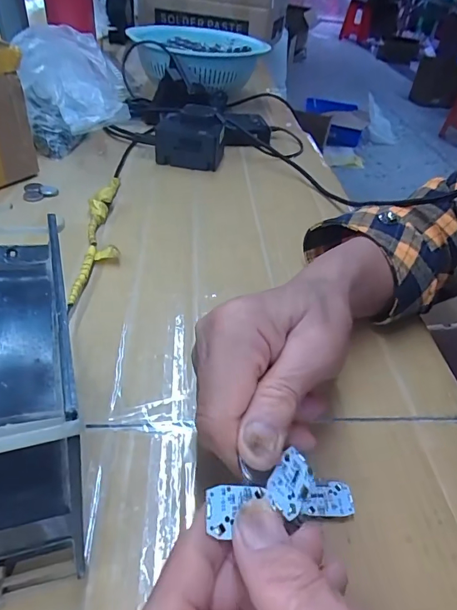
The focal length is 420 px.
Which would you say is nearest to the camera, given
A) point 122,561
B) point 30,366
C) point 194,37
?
point 30,366

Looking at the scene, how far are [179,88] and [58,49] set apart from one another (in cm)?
15.5

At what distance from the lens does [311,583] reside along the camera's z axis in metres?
0.126

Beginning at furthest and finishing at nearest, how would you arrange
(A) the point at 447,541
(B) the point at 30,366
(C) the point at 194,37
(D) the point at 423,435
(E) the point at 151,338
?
(C) the point at 194,37, (E) the point at 151,338, (D) the point at 423,435, (A) the point at 447,541, (B) the point at 30,366

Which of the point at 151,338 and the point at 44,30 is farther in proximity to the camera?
the point at 44,30

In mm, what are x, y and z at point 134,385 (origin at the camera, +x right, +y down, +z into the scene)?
(-60, 51, 268)

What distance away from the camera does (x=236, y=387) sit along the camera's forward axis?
0.183 m

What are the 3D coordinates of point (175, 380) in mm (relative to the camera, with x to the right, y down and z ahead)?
(-34, 49, 272)

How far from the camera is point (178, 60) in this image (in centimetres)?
60.0

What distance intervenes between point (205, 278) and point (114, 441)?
0.160m

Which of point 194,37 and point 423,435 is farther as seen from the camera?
point 194,37

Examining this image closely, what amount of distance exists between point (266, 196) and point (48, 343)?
387mm

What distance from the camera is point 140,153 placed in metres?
0.537

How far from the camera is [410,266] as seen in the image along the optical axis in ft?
0.964

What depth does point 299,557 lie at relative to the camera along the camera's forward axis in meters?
0.135

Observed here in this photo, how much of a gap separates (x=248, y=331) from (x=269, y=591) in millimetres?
97

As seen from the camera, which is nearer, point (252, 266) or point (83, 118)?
point (252, 266)

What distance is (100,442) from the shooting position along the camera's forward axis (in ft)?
0.779

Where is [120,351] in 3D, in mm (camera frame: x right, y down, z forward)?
(-74, 32, 287)

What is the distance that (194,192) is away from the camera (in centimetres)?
49.1

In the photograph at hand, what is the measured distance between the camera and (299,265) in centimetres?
37.4

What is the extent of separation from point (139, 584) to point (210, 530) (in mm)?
66

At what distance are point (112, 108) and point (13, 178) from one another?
0.139 meters
